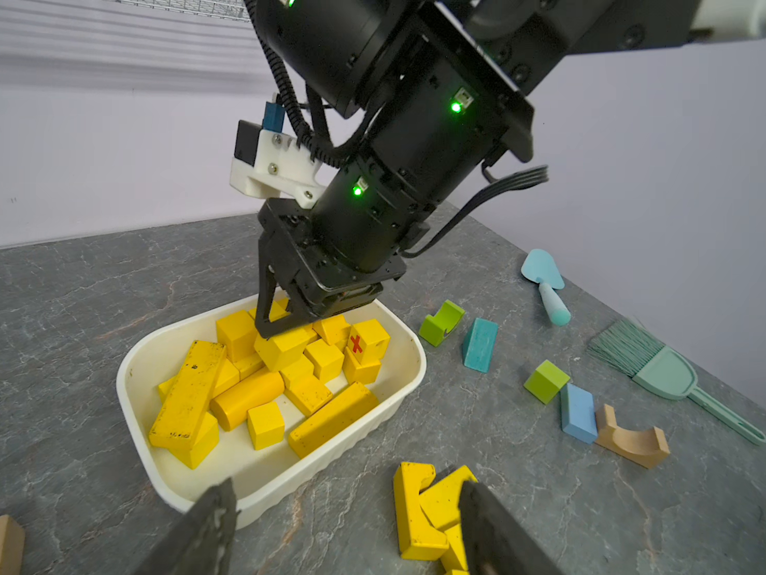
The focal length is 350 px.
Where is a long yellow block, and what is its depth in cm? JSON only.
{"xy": [353, 403], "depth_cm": 33.5}
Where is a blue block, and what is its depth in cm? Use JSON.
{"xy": [481, 338], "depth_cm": 42.3}
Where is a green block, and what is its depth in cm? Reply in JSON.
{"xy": [550, 379], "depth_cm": 38.9}
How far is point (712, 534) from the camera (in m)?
0.320
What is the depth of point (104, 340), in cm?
36.2
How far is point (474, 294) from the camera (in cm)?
54.1
